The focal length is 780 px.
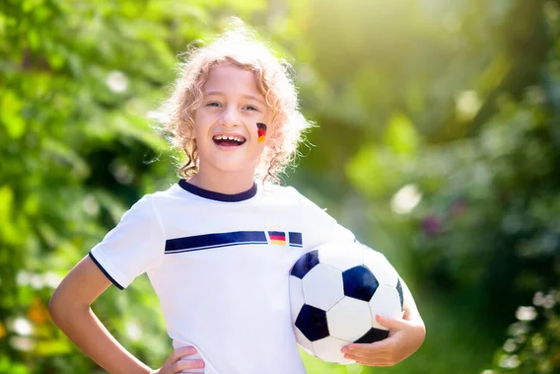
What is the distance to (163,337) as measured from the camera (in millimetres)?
4655

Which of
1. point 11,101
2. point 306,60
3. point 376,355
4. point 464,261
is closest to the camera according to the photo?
point 376,355

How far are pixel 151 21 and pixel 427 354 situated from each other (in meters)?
4.04

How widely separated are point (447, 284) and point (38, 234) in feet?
20.9

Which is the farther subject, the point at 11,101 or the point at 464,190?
the point at 464,190

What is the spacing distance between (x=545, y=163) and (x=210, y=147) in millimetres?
5381

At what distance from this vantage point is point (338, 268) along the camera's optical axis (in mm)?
2471

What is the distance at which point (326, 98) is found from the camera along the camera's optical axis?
1334 centimetres

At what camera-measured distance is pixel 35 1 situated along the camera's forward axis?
362 cm

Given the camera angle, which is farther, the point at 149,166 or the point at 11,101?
the point at 149,166

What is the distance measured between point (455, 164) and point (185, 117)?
7.15 m

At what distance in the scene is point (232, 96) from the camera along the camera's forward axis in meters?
2.42

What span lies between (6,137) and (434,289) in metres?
6.67

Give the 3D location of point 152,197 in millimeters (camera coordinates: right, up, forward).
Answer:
(-385, -33, 2359)

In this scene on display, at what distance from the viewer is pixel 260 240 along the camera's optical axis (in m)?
2.40

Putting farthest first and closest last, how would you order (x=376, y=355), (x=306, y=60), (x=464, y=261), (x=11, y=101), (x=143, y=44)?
(x=464, y=261)
(x=306, y=60)
(x=143, y=44)
(x=11, y=101)
(x=376, y=355)

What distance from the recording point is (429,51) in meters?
13.7

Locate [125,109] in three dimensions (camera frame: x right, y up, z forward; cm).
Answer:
(-88, 44, 444)

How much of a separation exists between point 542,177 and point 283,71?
5228 mm

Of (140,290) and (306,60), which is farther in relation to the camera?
(306,60)

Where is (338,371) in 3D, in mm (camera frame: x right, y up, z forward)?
(500, -1571, 6683)

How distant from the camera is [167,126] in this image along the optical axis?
2699mm

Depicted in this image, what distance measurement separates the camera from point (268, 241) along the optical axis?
242cm
